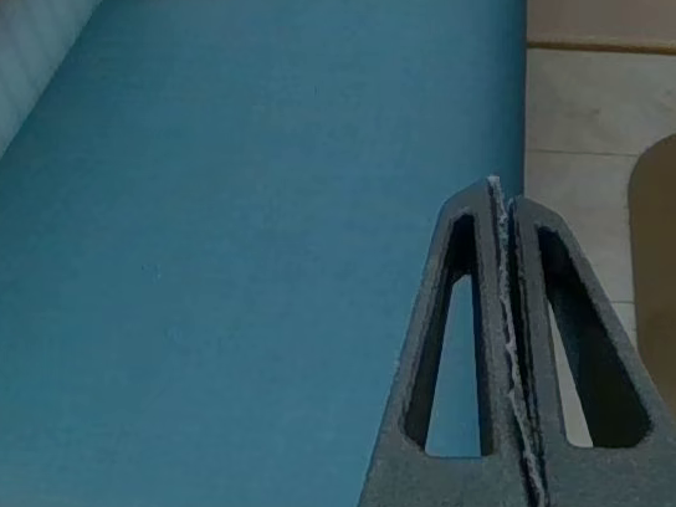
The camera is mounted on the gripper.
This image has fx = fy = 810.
the surface at (x=68, y=430) depth value (mm) ... 630
direct distance the surface at (x=129, y=30)–the surface at (x=100, y=334) (mm) ... 441
the surface at (x=100, y=334) vs the surface at (x=129, y=30) closest ... surface at (x=100, y=334)
